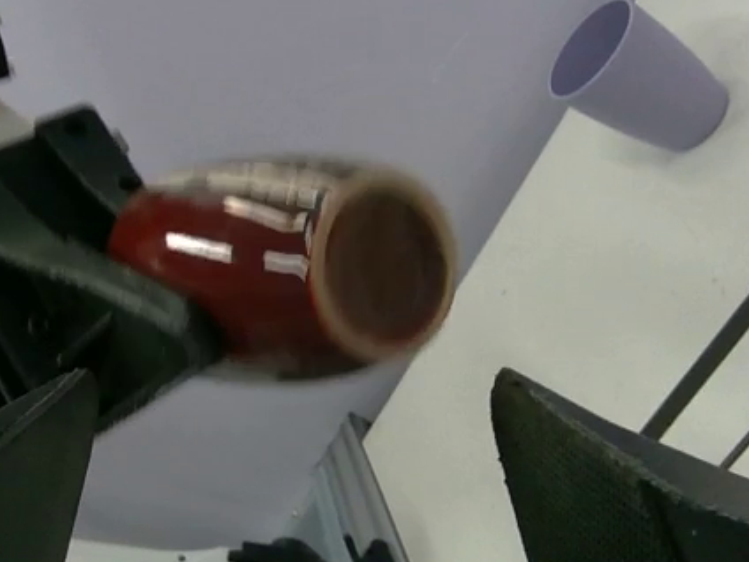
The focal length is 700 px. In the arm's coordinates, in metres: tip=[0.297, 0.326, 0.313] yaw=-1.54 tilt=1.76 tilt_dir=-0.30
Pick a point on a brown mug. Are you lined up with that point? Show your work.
Brown mug: at (320, 258)
Where the gripper would land if lowered vertically: (290, 370)
Gap right in the picture: about 0.025 m
Gap up in the picture: about 0.002 m
Picture right, in the arm's axes = (cos(yaw), sin(yaw)) = (cos(-1.54), sin(-1.54)) = (0.031, -1.000)
Picture up, in the arm's axes = (-sin(yaw), cos(yaw)) = (1.000, 0.031)
Move = gap right * picture right + gap up * picture up = 0.025 * (0.031, -1.000) + 0.002 * (1.000, 0.031) = (0.003, -0.025) m
New position = tip + move = (0.297, 0.326) + (0.003, -0.025) = (0.300, 0.301) m
Length of the move = sqrt(0.003^2 + (-0.025)^2) = 0.025 m
Lined up (within 0.02 m)? 0.025 >= 0.02, so no
